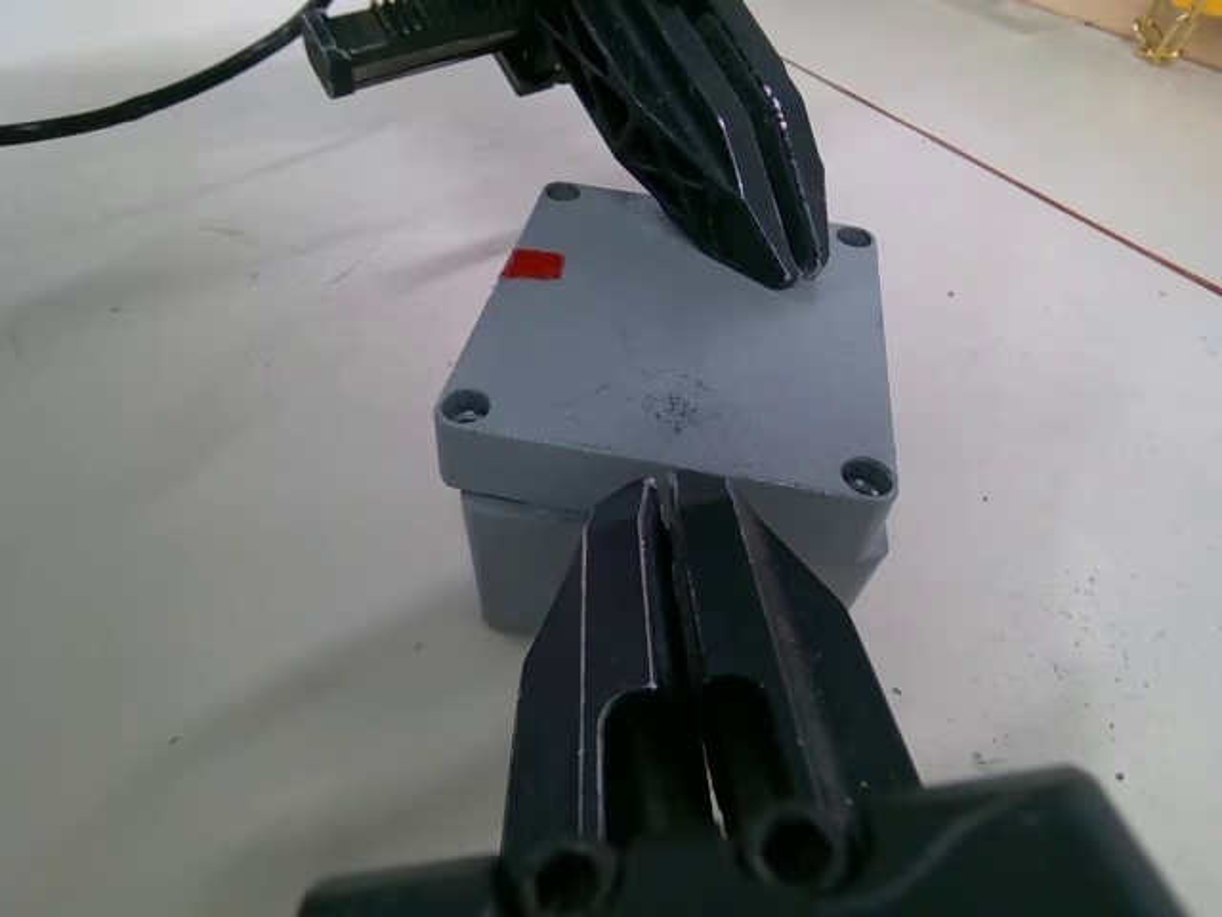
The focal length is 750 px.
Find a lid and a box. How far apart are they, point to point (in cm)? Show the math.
Lid: at (671, 365), depth ≈ 11.9 cm
Box: at (526, 558), depth ≈ 12.5 cm
Offset in the image plane ≈ 4.0 cm
Depth offset = 12.5 − 11.9 = 0.6 cm
Straight-line distance = √(offset in the image plane² + depth offset²) = √(4.0² + 0.6²) = 4.0 cm
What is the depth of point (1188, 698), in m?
0.159
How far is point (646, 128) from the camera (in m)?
0.143
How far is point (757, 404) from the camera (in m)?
0.113
